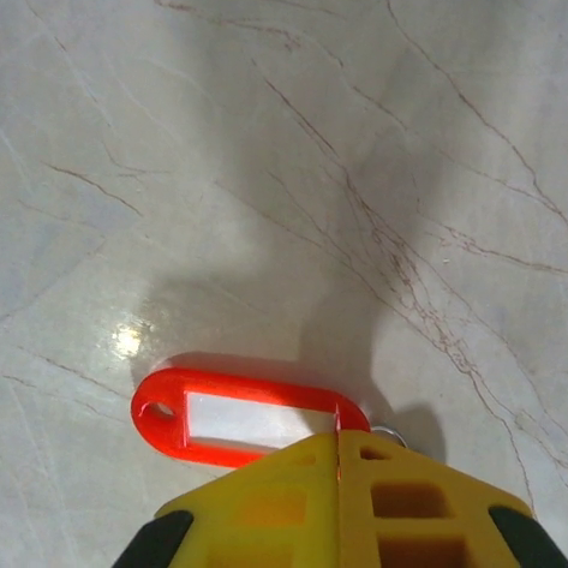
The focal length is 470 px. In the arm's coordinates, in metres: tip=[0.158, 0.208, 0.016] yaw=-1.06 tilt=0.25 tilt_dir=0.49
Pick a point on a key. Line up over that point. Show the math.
Key: at (246, 414)
Going straight down, the gripper lands at: (337, 439)
Gap right in the image ~ -0.019 m
Gap up in the image ~ 0.006 m
Image right, in the arm's axes = (cos(yaw), sin(yaw)) = (cos(-1.06), sin(-1.06)) = (0.489, -0.872)
Image up, in the arm's axes = (-sin(yaw), cos(yaw)) = (0.872, 0.489)
Move = gap right * image right + gap up * image up = -0.019 * (0.489, -0.872) + 0.006 * (0.872, 0.489) = (-0.004, 0.020) m
Goal = tip + move = (0.158, 0.208) + (-0.004, 0.020) = (0.154, 0.228) m
Length of the move = sqrt((-0.004)**2 + 0.020**2) = 0.02040 m
Lined up before moving (within 0.02 m)? 0.02040 >= 0.02, so no
